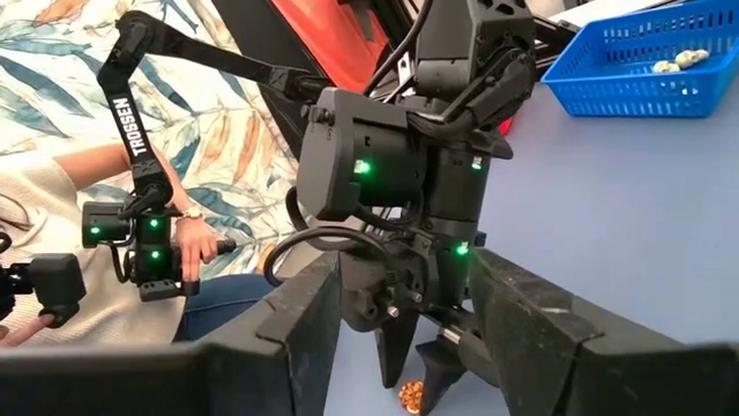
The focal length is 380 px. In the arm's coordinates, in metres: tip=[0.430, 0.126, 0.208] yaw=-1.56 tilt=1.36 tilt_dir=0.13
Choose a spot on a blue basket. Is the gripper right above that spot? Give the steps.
Blue basket: pixel (604, 84)
Going straight down, the gripper lands: below the picture
Gap right in the picture ≈ 0.173 m
Gap up in the picture ≈ 0.286 m
Picture right, in the arm's axes = (cos(yaw), sin(yaw)) = (cos(-1.56), sin(-1.56)) = (0.011, -1.000)
Picture up, in the arm's axes = (-sin(yaw), cos(yaw)) = (1.000, 0.011)
Move = gap right × picture right + gap up × picture up = 0.173 × (0.011, -1.000) + 0.286 × (1.000, 0.011) = (0.288, -0.170) m
Target = tip + move = (0.430, 0.126) + (0.288, -0.170) = (0.718, -0.044) m
Length of the move = √(0.288² + (-0.170)²) = 0.334 m
Lined up (within 0.02 m)? 0.334 ≥ 0.02, so no
